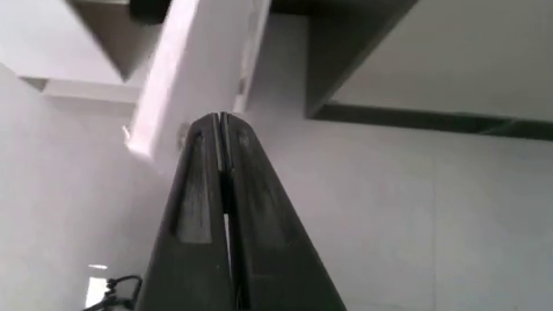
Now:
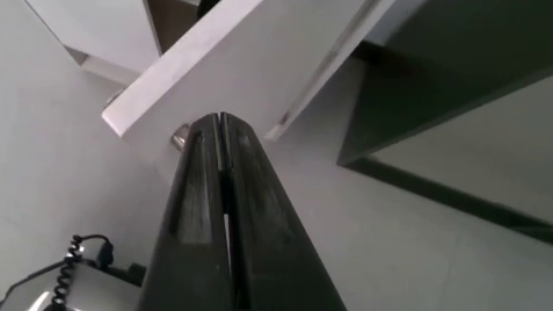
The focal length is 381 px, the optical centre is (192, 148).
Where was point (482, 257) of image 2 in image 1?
[459, 166]
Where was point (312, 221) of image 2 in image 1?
[296, 177]
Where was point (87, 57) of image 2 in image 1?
[46, 82]
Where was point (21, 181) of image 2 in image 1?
[15, 216]
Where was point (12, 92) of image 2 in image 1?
out of view
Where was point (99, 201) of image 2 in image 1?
[94, 214]
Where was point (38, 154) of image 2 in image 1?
[25, 187]
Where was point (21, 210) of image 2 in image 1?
[23, 244]
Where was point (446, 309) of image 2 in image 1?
[439, 223]
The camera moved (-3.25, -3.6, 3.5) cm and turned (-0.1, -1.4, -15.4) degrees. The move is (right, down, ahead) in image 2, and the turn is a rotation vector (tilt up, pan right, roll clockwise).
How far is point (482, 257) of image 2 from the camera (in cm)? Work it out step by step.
Match in image 1: (459, 166)
Lens distortion: small
Without the rotation = (459, 166) rotated by (0.1, 1.4, 15.4) degrees = (458, 238)
Disparity in x = 458 − 482 = -24 px
Pixels from centre = 458 − 192 = 266 px
Depth = (focal length × move right − pixels from centre × move ahead) / disparity = (381 × (-3.25) − 266 × 3.5) / (-24) = (-1238.25 − 931) / (-24) = -2169.25 / (-24) = 90.4 cm
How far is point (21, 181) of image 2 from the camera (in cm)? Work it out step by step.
Match in image 1: (15, 216)
Lens distortion: small
Without the rotation = (15, 216) rotated by (0.1, 1.4, 15.4) degrees = (15, 167)
Disparity in y = 167 − 181 = -14 px
Pixels from centre = 167 − 148 = 19 px
Depth = (focal length × move down − pixels from centre × move ahead) / disparity = (381 × (-3.6) − 19 × 3.5) / (-14) = (-1371.6 − 66.5) / (-14) = -1438.1 / (-14) = 102.7 cm
